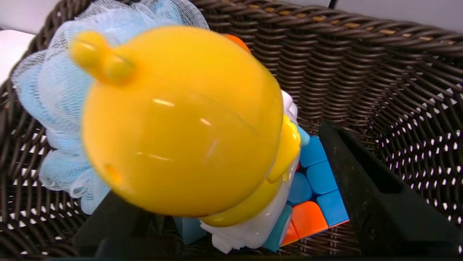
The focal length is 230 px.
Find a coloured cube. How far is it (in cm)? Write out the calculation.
Pixel: (330, 202)
Endpoints: (327, 193), (338, 224)
Span in the image = sqrt((338 - 327)^2 + (224 - 193)^2) = 33 px
Real span: about 1.9 cm
Depth = focal length * real span / span in the image = 230 * 1.9 / 33 = 13.2 cm
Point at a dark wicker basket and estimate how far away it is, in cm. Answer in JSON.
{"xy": [367, 70], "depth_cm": 16.3}
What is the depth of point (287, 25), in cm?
14.9
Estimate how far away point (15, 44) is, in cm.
30.1
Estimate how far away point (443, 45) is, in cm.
13.5
